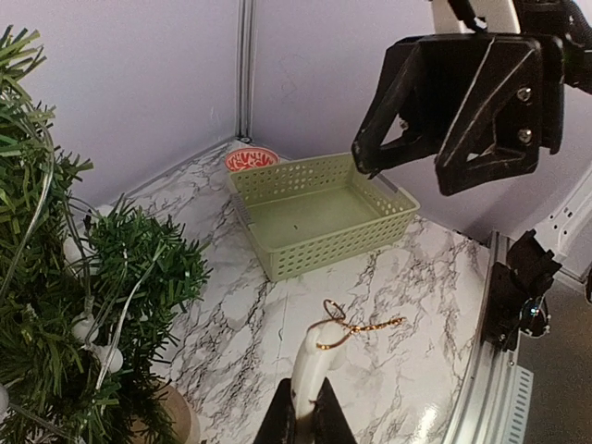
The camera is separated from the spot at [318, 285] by 0.481 metres.
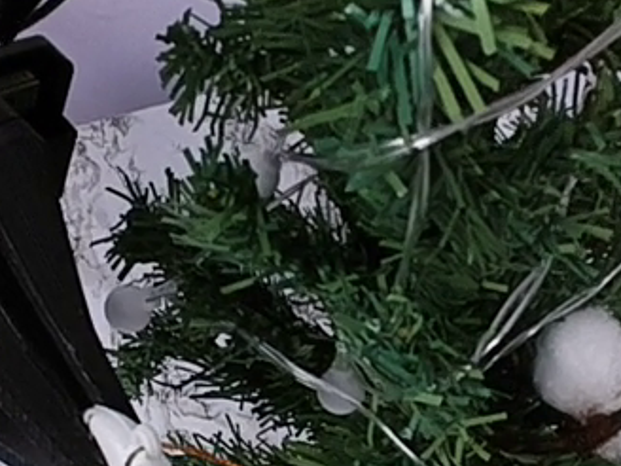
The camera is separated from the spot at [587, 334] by 0.190 metres.
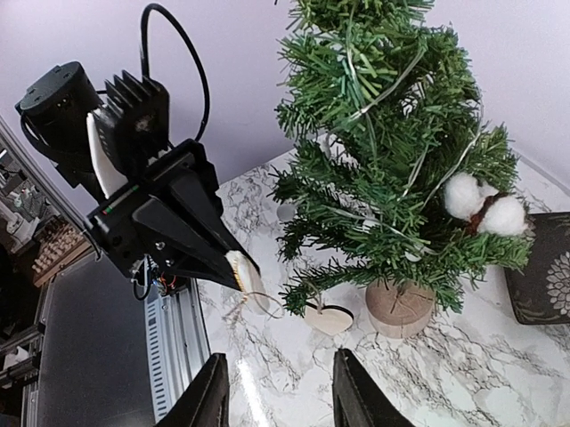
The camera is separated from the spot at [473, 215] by 0.210 metres.
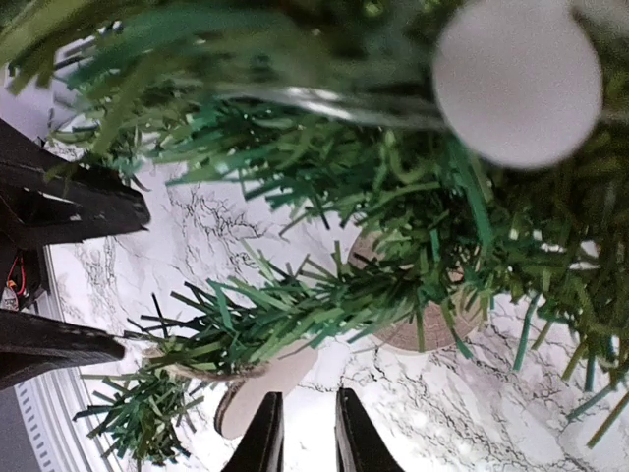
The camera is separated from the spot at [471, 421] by 0.194 metres.
